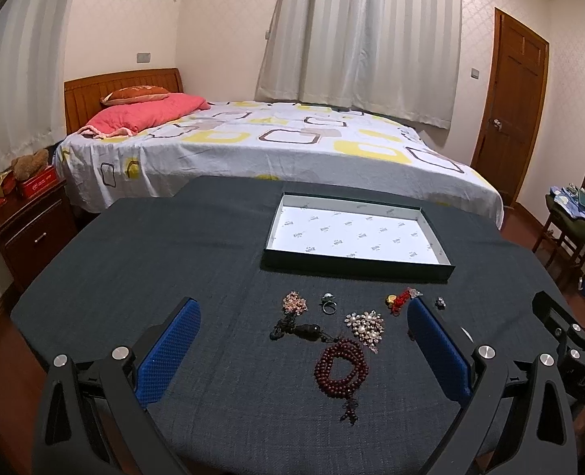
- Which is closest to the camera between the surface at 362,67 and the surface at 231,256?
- the surface at 231,256
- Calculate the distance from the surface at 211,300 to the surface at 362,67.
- 2017 mm
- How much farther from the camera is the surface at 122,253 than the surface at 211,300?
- 60 mm
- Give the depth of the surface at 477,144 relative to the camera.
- 1765 mm
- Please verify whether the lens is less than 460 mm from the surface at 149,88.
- no
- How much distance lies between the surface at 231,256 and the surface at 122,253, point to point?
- 219 mm
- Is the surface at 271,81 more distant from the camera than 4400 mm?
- no
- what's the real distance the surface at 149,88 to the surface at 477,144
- 2690 mm
